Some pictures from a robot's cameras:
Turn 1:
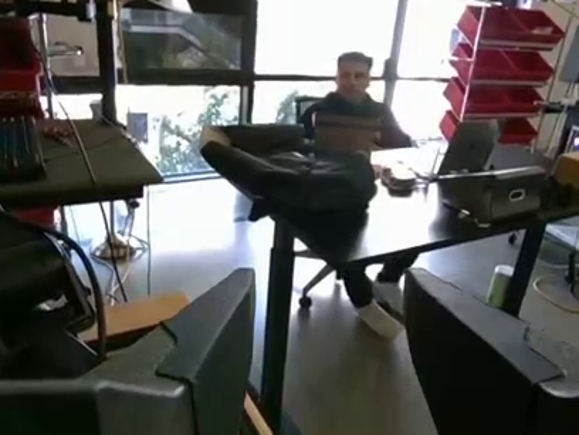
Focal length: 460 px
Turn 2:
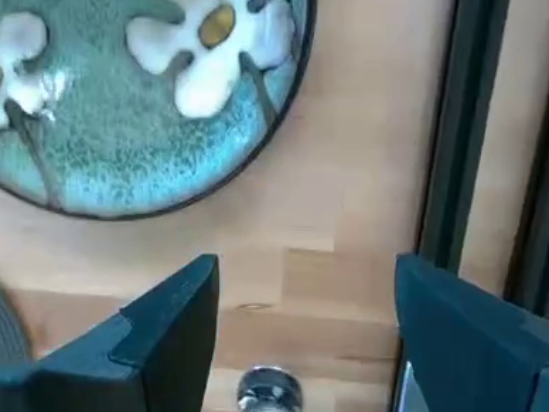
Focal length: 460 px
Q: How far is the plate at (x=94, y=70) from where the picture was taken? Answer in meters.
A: Around 0.24 meters.
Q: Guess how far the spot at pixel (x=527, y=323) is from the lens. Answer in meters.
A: Around 0.07 meters.
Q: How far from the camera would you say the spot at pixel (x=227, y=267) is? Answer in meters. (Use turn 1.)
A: Around 2.72 meters.
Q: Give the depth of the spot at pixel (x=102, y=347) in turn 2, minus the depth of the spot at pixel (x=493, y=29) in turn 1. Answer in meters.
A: -4.06 meters.
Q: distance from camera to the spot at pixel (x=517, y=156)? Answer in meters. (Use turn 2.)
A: Around 0.24 meters.
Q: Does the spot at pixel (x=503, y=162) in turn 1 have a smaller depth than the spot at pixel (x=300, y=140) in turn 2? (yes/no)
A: No.
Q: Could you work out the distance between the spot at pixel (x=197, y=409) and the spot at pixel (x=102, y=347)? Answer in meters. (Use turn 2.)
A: Around 0.03 meters.
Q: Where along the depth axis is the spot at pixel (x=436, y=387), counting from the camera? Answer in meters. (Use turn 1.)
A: Around 0.09 meters.
